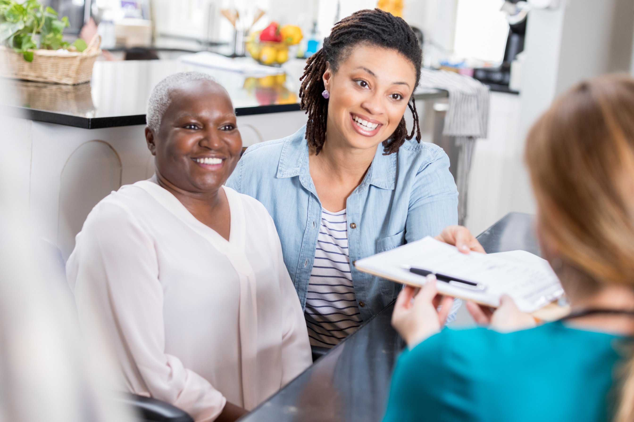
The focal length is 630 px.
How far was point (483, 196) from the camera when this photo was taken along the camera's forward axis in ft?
13.2

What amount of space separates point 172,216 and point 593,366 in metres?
0.82

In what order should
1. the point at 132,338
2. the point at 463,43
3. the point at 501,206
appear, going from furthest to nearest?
the point at 463,43 > the point at 501,206 > the point at 132,338

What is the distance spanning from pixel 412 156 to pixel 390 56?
0.86ft

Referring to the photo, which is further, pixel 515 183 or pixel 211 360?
pixel 515 183

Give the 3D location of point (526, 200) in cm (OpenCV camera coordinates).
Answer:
(123, -6, 367)

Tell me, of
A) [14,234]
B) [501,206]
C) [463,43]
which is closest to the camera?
[14,234]

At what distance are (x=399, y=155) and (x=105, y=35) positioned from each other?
13.7 ft

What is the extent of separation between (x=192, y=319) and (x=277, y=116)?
159 cm

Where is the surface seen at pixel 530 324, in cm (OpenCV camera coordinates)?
(27, 14, 79)

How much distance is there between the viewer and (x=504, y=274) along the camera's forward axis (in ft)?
3.25

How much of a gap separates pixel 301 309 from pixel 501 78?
315 cm

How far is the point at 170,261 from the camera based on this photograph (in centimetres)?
110

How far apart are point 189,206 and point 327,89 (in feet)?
1.91

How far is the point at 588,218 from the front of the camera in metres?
0.52

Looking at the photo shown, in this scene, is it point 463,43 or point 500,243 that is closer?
point 500,243

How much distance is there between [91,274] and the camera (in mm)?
1044

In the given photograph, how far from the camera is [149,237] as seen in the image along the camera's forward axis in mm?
1088

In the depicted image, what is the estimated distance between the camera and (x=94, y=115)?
1794 mm

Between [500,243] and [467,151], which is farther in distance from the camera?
[467,151]

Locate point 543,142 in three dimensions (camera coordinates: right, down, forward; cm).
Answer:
(20, -6, 55)

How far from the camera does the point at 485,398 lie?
0.54m

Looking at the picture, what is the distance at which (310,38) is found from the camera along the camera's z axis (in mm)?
4578
